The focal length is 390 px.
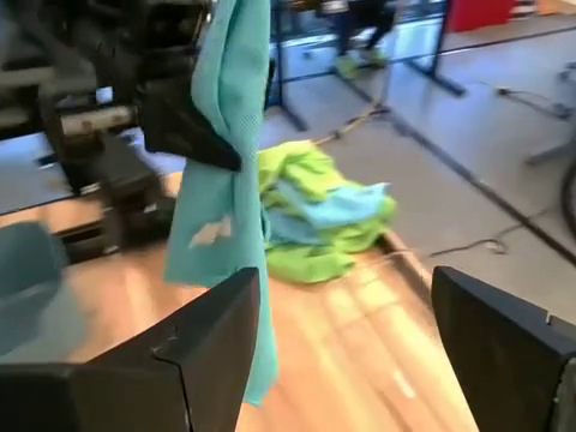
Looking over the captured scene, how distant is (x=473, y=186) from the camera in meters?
2.18

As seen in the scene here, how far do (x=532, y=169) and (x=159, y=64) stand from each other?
255.1 centimetres

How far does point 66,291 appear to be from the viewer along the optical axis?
51.9 cm

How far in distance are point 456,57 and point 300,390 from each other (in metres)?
3.91

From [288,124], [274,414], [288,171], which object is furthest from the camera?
[288,124]

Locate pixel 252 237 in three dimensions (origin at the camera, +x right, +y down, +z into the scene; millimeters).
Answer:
(-26, 16, 291)

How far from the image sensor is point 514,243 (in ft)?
6.05

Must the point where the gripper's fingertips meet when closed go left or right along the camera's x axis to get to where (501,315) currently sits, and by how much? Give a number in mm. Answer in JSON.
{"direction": "right", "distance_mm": 23}

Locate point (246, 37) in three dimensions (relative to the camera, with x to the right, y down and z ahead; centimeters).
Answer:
(-2.7, -11.9, 26.0)

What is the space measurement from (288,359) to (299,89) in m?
2.86

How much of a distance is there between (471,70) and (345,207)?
3394 millimetres

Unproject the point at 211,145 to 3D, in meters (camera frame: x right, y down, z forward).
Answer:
(-0.053, -0.049, 0.279)

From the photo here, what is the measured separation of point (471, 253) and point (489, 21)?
11.607 ft

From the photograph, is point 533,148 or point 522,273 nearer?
point 522,273

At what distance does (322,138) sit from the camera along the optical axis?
257.1cm

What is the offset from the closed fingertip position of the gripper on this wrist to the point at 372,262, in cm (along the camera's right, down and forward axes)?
(12.8, 6.1, 55.3)

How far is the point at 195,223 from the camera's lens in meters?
0.31

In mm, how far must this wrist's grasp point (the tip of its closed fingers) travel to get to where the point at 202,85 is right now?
209

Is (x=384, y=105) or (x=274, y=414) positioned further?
(x=384, y=105)

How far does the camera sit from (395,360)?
0.53 m

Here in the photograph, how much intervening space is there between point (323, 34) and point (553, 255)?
2686mm

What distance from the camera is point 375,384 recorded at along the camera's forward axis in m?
0.51

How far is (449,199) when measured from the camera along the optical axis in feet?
6.87

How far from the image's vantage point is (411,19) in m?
4.18

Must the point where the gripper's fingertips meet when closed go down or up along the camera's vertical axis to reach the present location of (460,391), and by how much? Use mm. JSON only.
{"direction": "down", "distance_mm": 213}

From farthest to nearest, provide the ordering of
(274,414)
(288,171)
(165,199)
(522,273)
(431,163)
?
(431,163) → (522,273) → (165,199) → (288,171) → (274,414)

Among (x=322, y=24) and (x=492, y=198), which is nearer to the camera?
(x=492, y=198)
